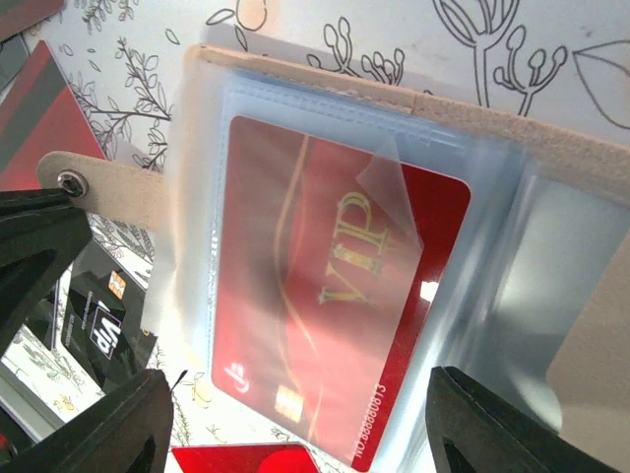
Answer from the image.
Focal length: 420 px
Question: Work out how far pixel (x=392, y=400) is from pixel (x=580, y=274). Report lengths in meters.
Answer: That's roughly 0.050 m.

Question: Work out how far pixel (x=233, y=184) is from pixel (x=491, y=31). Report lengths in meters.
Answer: That's roughly 0.063 m.

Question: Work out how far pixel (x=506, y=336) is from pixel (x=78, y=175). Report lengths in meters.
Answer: That's roughly 0.135 m.

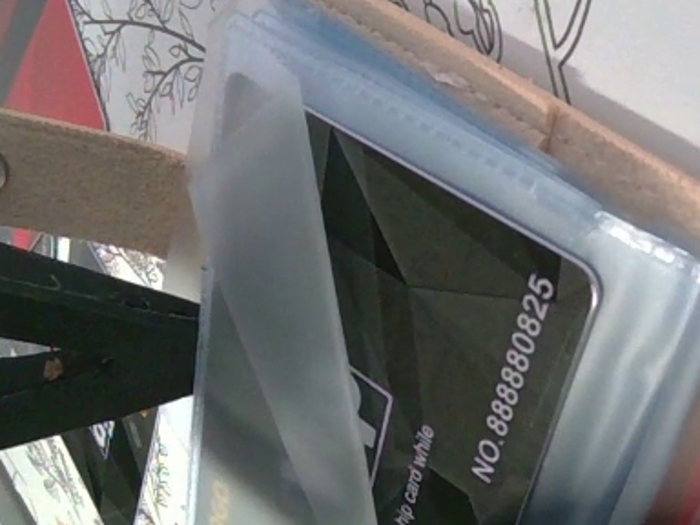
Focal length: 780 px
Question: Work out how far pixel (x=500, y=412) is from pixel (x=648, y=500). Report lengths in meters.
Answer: That's roughly 0.018 m.

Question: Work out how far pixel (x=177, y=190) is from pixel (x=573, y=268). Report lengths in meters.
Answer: That's roughly 0.079 m.

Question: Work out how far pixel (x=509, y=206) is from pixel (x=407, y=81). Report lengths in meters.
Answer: That's roughly 0.021 m.

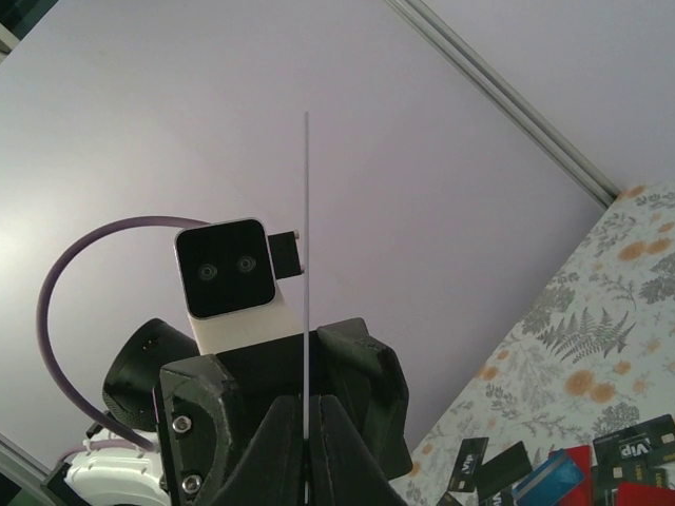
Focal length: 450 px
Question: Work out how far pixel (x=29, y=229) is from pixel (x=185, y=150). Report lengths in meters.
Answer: That's roughly 0.284 m.

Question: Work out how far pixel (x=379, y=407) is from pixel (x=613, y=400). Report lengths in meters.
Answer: That's roughly 0.533 m.

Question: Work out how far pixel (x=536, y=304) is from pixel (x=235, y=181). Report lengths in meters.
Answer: That's roughly 0.564 m.

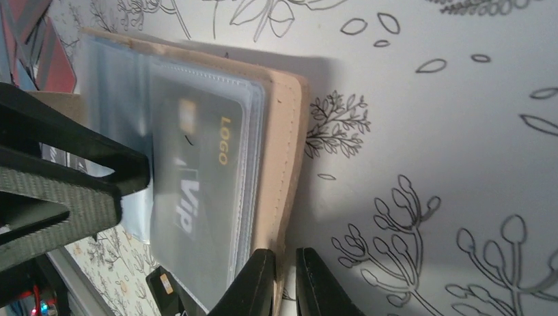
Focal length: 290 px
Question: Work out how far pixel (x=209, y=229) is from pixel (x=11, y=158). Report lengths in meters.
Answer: That's roughly 0.066 m.

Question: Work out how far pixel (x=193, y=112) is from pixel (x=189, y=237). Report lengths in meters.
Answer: That's roughly 0.051 m.

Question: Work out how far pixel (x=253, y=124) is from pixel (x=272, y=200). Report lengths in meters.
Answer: That's roughly 0.025 m.

